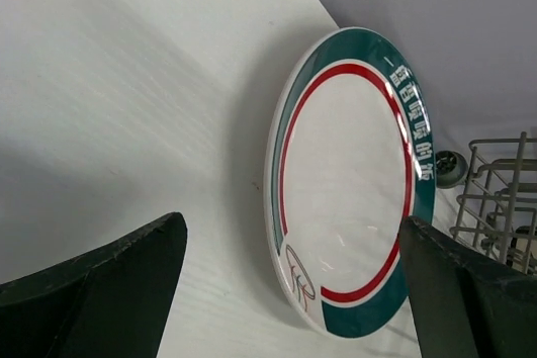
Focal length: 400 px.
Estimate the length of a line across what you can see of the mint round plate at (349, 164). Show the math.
Real size ≈ 18.7 cm
Opposite edges: (349, 28), (349, 337)
Size in pixels = 337 − 28 = 309 px
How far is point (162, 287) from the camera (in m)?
0.126
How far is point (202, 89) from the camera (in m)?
0.184
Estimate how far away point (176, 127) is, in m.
0.174
